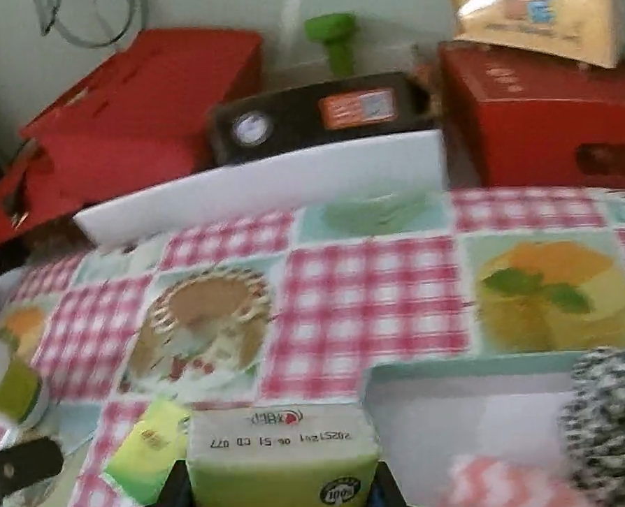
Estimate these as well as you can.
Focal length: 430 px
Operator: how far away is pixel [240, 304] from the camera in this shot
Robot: 30.2 cm
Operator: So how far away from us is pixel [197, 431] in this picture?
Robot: 9.7 cm
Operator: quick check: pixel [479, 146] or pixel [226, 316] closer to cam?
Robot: pixel [226, 316]
